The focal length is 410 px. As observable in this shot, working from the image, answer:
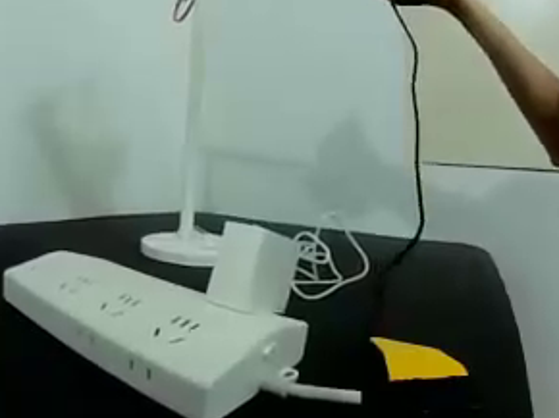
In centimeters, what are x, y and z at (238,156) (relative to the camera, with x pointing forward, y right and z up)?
(104.9, -10.7, 13.4)

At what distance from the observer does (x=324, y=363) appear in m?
0.248

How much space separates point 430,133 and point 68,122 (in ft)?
2.356

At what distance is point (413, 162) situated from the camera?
83.4 cm

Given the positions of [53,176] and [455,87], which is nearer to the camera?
[53,176]

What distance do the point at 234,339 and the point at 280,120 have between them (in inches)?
32.63

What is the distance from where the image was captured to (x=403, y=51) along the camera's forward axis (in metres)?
0.811

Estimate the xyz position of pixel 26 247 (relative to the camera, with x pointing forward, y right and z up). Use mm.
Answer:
(452, -320, -59)

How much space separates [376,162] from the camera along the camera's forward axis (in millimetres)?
874

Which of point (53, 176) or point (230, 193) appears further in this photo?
point (230, 193)

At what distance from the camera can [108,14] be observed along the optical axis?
2.280ft

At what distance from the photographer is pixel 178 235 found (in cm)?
57.1

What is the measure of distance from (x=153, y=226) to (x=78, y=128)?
235 millimetres

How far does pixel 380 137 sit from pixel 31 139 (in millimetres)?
696

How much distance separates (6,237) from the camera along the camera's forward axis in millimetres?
478

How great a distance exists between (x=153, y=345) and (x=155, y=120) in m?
0.753

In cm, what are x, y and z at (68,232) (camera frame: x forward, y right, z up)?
(59.2, -33.4, -4.4)

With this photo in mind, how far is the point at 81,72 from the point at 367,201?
0.648 meters

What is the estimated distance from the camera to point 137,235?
0.634 metres

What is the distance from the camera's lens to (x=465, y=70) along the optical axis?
750mm

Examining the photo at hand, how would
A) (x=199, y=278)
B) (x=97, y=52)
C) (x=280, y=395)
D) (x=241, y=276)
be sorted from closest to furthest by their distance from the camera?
(x=280, y=395), (x=241, y=276), (x=199, y=278), (x=97, y=52)

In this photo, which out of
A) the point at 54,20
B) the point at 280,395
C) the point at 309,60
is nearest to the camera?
the point at 280,395

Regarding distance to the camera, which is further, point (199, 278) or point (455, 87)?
point (455, 87)
